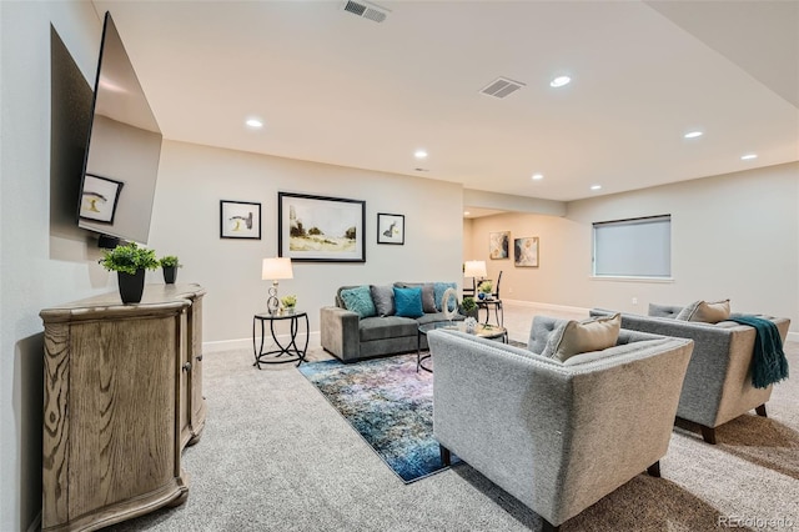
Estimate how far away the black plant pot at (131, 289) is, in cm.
157.2
